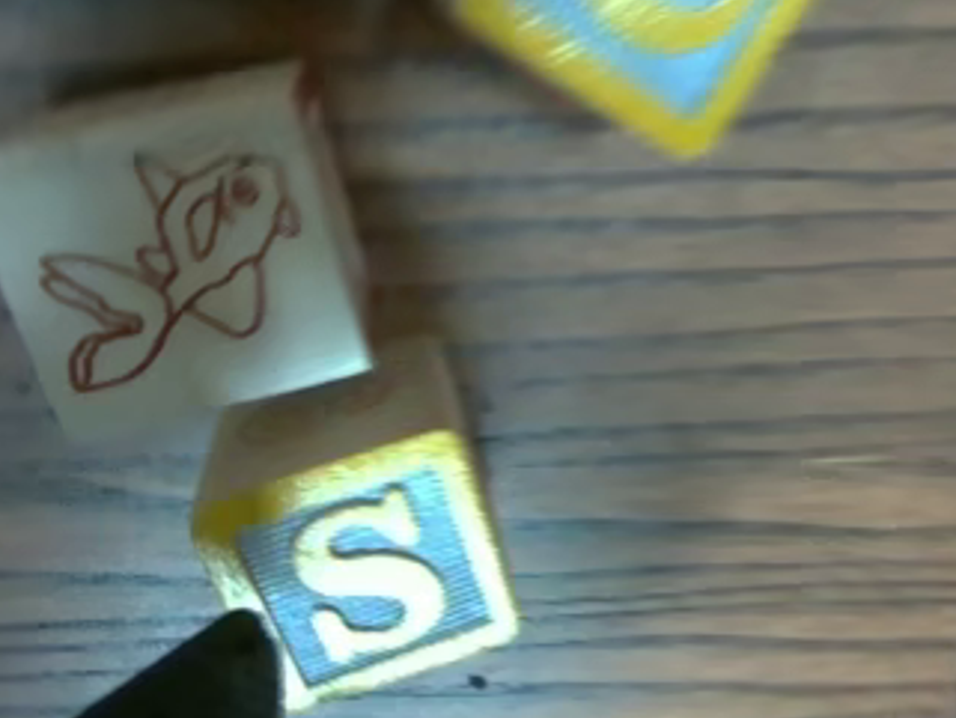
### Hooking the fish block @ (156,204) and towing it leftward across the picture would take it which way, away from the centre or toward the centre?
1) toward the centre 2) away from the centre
2

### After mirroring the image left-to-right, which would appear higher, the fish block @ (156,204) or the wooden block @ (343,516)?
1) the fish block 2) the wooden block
1

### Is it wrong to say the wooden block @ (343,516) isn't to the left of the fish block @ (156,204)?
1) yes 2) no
2

